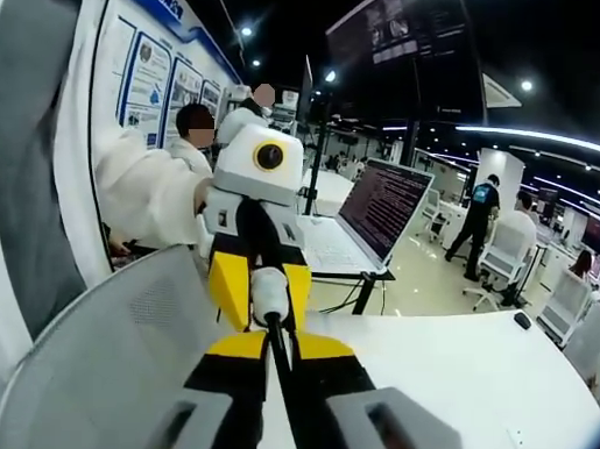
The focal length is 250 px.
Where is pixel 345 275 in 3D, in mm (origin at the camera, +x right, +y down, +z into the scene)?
(99, 109, 519)

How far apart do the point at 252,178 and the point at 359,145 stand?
4.774m

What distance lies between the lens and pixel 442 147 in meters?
4.696

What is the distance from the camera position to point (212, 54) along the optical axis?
2.562 metres

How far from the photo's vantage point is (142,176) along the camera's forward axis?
25.6 cm

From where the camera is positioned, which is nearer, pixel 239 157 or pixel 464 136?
pixel 239 157

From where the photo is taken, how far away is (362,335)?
1.744 ft

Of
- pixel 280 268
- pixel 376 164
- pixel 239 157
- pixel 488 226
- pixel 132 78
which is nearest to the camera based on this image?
pixel 280 268

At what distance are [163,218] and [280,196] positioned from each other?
153 millimetres

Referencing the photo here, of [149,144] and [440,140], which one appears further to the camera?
[440,140]

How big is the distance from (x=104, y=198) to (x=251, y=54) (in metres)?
4.208

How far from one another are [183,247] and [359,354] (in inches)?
16.31

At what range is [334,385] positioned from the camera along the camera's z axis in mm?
64

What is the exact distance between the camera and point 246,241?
0.533 feet

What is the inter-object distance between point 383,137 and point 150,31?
4.212 meters

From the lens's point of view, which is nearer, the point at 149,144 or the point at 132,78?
the point at 132,78

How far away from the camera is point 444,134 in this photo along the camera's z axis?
4.541 meters

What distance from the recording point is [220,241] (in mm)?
152

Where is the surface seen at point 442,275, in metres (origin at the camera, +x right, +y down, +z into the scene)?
(1.857, 0.654, 2.773)

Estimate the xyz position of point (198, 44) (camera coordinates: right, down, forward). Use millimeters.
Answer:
(-1126, -2082, 2091)

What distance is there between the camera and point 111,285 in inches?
7.84

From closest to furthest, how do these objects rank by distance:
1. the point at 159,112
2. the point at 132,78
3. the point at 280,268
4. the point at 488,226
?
the point at 280,268 < the point at 132,78 < the point at 159,112 < the point at 488,226

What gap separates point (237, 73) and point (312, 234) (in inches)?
162.32
